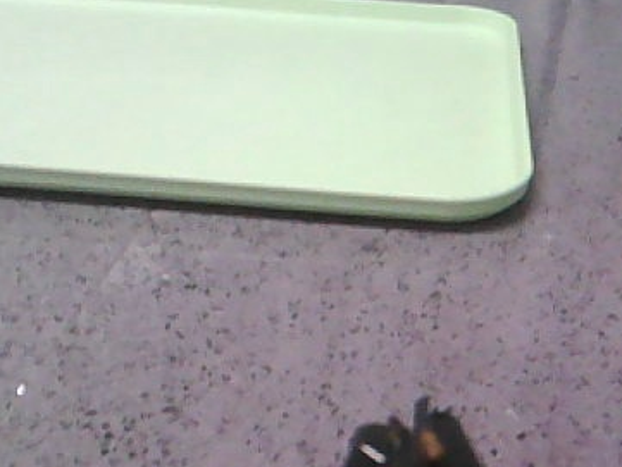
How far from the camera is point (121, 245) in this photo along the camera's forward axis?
30.3 cm

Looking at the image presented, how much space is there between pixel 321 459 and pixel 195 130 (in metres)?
0.207

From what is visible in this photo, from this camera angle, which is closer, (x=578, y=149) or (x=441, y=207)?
(x=441, y=207)

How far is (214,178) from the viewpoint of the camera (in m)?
0.315

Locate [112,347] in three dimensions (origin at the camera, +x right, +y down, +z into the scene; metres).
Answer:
(-0.057, 0.033, 0.252)

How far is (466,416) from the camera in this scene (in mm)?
222

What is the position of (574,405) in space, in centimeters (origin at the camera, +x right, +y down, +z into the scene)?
(7.2, 4.7, 22.5)

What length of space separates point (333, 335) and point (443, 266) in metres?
0.054

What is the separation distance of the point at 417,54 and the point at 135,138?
7.25 inches

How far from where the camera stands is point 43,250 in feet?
0.986

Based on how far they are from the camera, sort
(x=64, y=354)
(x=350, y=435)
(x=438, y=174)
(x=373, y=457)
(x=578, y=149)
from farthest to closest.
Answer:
1. (x=578, y=149)
2. (x=438, y=174)
3. (x=64, y=354)
4. (x=350, y=435)
5. (x=373, y=457)

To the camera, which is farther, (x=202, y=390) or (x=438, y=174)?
(x=438, y=174)

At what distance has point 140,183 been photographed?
1.051 ft

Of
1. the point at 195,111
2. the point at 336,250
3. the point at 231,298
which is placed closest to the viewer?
the point at 231,298

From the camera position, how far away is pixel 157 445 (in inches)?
8.53

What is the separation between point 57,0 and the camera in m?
0.564

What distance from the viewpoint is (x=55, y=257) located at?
297 millimetres

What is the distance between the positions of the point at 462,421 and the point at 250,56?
0.302 metres

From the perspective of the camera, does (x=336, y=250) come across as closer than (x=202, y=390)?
No

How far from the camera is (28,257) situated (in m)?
0.297

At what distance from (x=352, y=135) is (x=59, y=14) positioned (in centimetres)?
24.7

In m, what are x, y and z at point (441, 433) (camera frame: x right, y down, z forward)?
(0.017, 0.025, 0.106)

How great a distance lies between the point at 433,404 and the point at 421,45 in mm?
313
